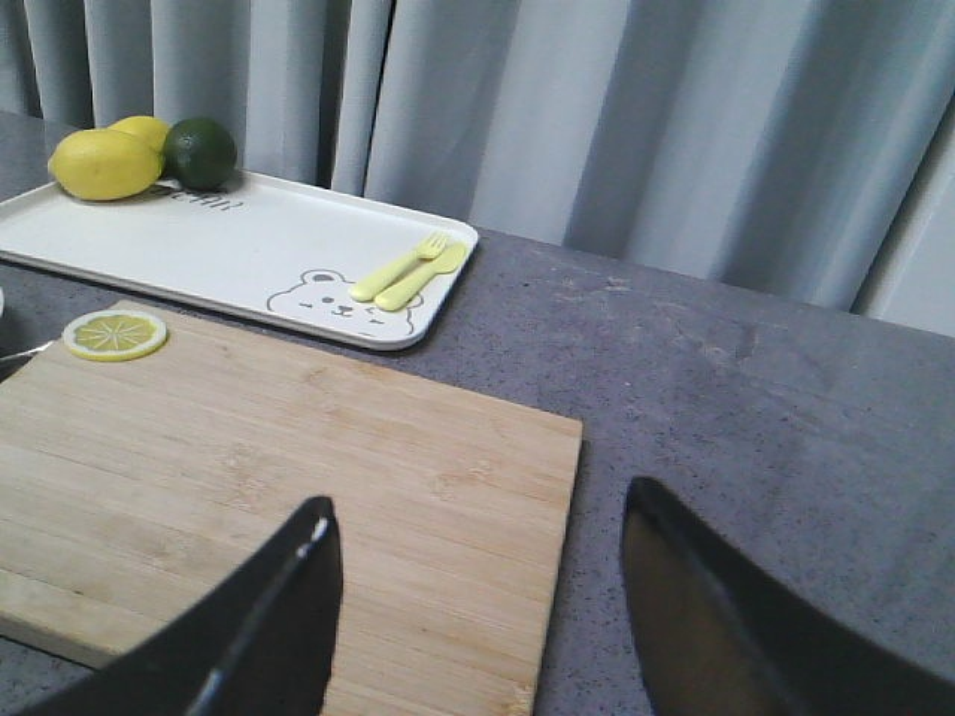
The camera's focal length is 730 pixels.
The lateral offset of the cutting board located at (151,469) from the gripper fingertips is 16.7 cm to the left.
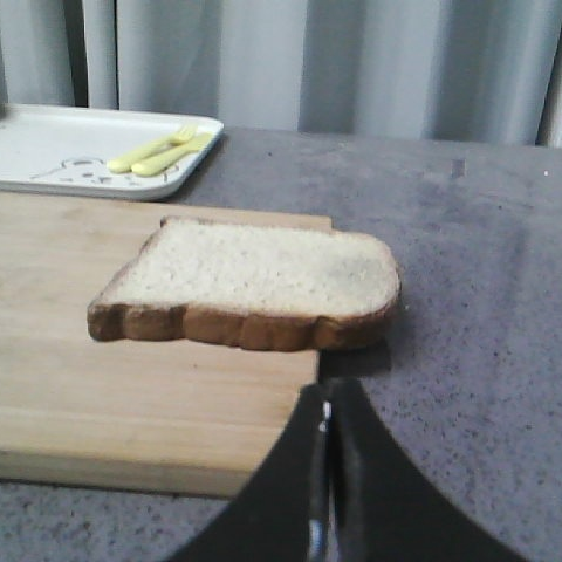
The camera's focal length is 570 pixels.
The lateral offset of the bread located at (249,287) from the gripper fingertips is 4.1 cm to the left.
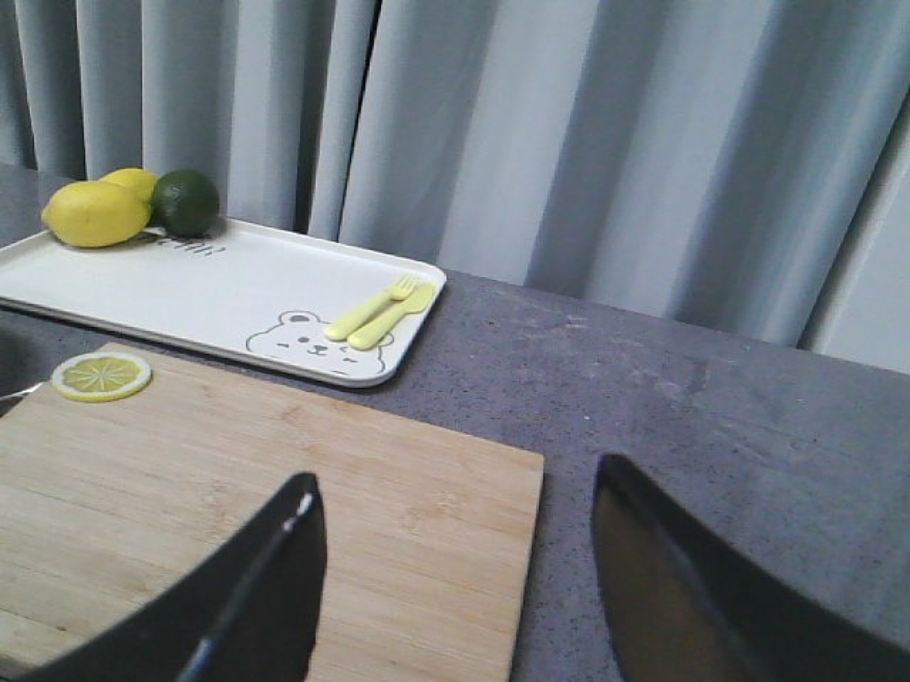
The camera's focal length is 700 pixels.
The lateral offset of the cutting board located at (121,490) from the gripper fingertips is 18.3 cm to the left.
